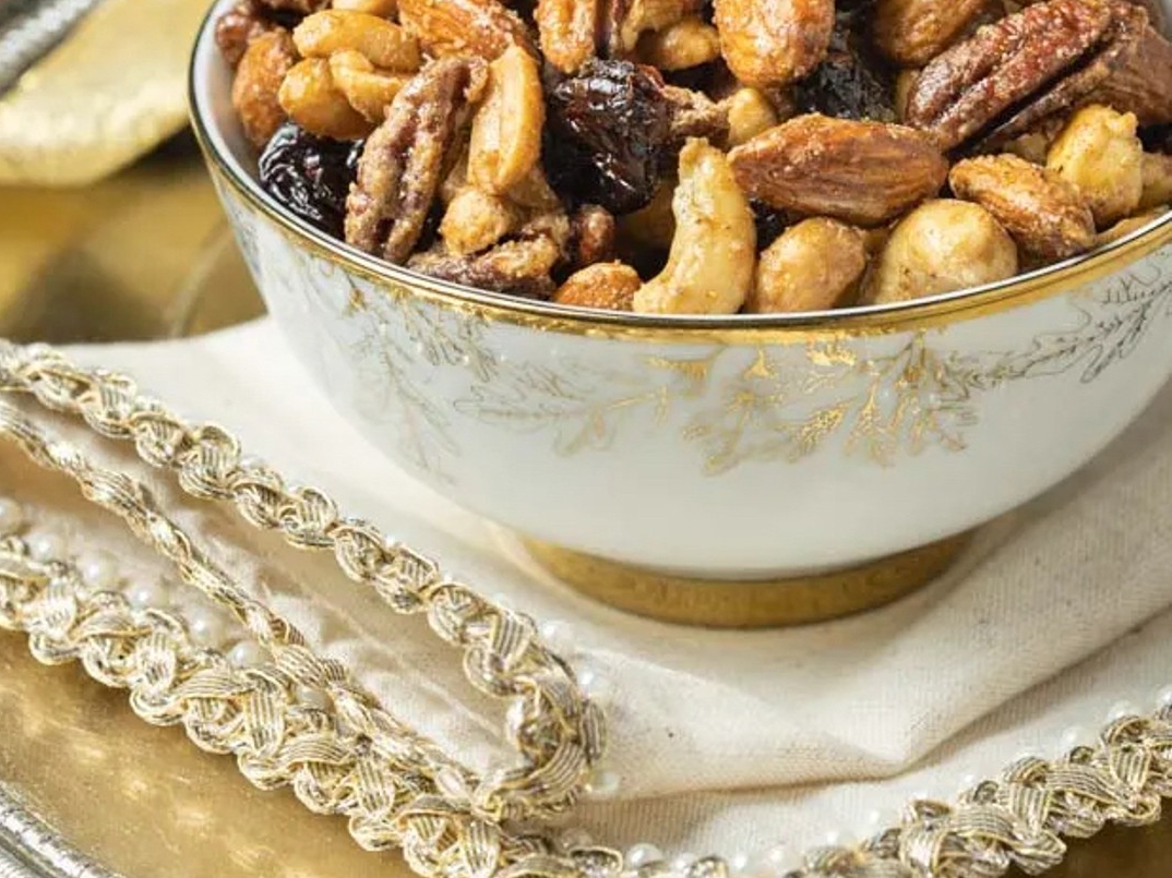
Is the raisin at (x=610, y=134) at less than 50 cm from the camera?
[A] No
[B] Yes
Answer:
B
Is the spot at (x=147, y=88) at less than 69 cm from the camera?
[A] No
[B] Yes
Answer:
B
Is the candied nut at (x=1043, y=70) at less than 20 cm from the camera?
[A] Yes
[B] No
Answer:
B
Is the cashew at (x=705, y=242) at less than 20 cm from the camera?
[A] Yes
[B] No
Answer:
B
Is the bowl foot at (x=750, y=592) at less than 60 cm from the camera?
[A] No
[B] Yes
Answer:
B
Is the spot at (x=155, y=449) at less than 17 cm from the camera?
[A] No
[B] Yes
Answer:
A
